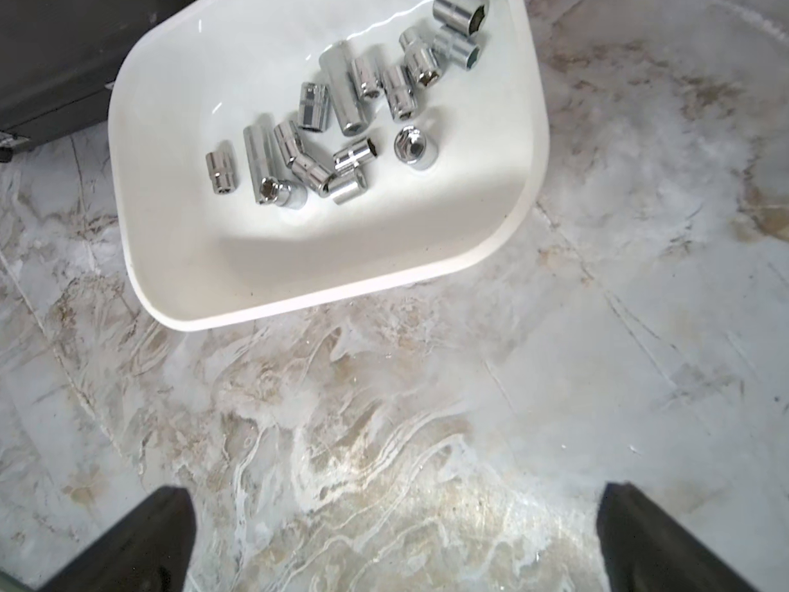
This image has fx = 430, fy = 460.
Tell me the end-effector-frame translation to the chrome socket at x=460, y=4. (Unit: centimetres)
3 cm to the right, 10 cm up and 20 cm forward
